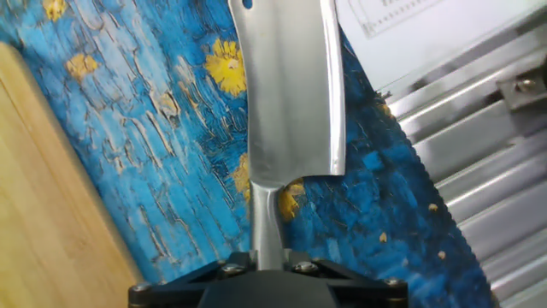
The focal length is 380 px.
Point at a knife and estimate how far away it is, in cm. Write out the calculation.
Position in the image: (285, 28)
Endpoints: (248, 135), (345, 126)
Apparent size = √((345 − 248)² + (135 − 126)²) = 97 px
Real size ≈ 8.1 cm
Depth = focal length × real size / apparent size = 380 × 8.1 / 97 = 31.7 cm
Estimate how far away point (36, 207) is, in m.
0.304
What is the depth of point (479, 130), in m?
0.328
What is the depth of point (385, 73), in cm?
32.3
